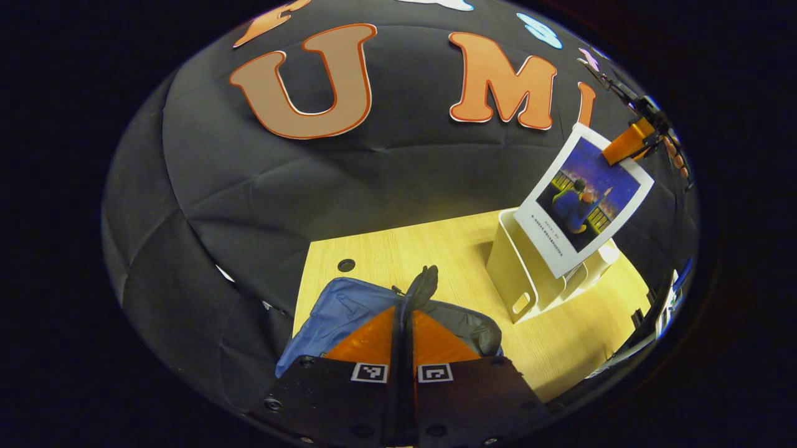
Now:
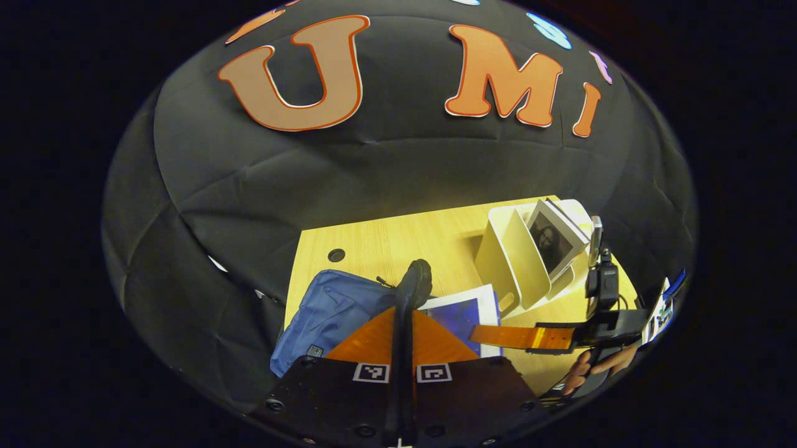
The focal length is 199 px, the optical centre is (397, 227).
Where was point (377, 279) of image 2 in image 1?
[392, 287]
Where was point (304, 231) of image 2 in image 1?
[313, 243]
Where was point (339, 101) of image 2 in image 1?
[349, 108]
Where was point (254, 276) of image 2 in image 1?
[262, 287]
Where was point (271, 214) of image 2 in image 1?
[280, 223]
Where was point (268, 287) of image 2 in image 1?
[275, 298]
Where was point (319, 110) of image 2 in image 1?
[329, 118]
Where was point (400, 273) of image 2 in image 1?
[410, 280]
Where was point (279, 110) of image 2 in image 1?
[290, 117]
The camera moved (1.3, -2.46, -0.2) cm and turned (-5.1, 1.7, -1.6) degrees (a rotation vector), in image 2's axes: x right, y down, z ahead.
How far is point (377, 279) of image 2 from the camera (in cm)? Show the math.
Same point in image 1: (392, 287)
Lens distortion: too large to triangulate
Depth ≈ 51.0 cm
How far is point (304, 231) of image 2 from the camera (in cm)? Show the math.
Same point in image 1: (313, 243)
Lens distortion: small
Corrected for the turn = (313, 243) rotated by (5.1, -1.7, 1.6) degrees = (306, 223)
Parallax in y = 223 - 231 = -8 px, too small to triangulate
Depth ≈ 66.3 cm
